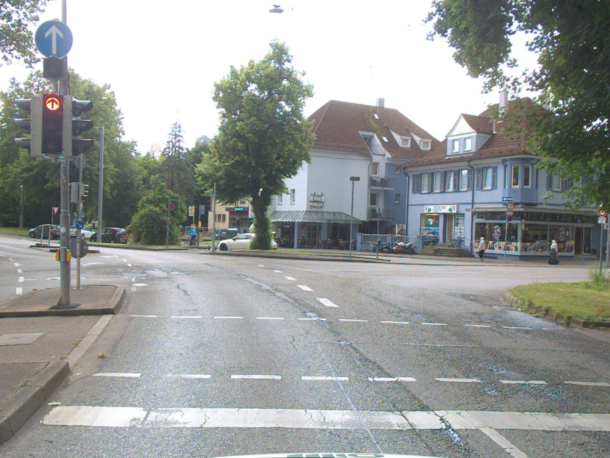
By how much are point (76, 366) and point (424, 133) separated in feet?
206

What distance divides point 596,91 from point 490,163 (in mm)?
32631

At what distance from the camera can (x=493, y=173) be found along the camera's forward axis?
151ft

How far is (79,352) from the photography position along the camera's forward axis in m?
7.05

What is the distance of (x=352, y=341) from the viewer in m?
8.38

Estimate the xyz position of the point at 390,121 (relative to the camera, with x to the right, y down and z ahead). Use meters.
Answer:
(9.06, -10.89, 65.41)

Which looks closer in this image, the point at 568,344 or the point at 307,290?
the point at 568,344

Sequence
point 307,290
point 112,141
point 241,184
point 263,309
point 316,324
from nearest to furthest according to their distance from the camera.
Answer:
point 316,324, point 263,309, point 307,290, point 241,184, point 112,141

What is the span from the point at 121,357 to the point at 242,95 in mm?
30229

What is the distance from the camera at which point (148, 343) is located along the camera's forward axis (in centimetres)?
780

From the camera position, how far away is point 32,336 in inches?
317

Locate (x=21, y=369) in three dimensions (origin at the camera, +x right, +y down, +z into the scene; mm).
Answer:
(-2674, 1260, 5816)

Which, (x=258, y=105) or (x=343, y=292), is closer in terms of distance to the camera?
(x=343, y=292)

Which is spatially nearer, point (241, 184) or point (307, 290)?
point (307, 290)

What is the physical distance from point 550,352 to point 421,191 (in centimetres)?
4611

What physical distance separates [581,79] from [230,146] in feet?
73.5

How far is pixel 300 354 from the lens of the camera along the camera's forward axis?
297 inches

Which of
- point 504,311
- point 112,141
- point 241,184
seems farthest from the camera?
point 112,141

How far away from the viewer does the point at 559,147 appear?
47.7 feet

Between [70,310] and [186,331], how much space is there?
2483 millimetres

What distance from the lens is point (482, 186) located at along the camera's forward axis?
47029 millimetres

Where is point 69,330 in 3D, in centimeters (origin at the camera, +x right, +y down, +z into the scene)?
(-326, 134, 851)

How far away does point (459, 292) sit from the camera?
16.5 m
